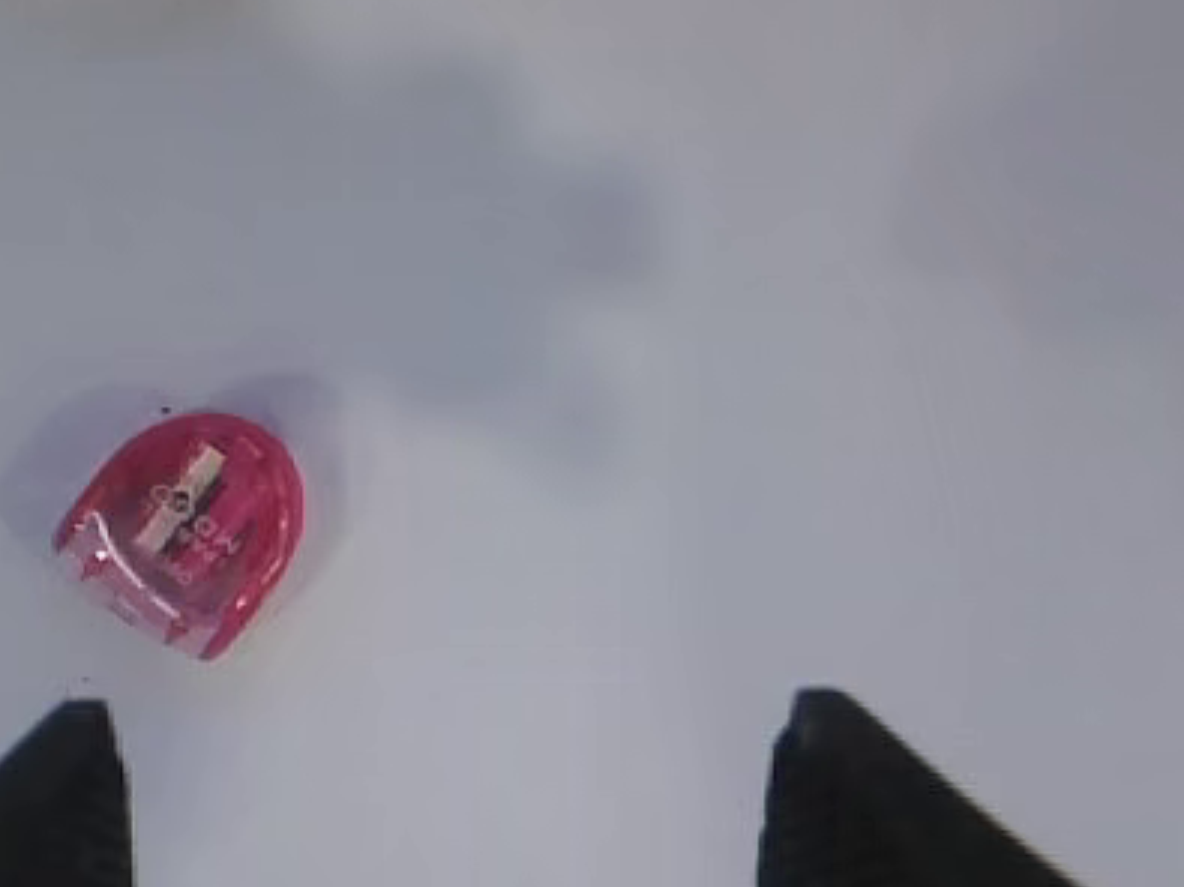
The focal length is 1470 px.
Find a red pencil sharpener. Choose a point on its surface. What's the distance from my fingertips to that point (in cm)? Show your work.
Where the fingertips would meet: at (440, 737), depth ≈ 12.1 cm
Red pencil sharpener: at (181, 537), depth ≈ 25.5 cm
Forward = object depth - fingertip depth = 25.5 - 12.1 = 13.4 cm
Right of the fingertips ≈ -4.6 cm
Down from the fingertips ≈ -0.6 cm
Distance = √(forward² + right² + down²) = √(13.4² + (-4.6)² + (-0.6)²) = 14.2 cm
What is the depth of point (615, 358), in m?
0.272
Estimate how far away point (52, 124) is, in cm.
26.6
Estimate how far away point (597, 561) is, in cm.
27.4
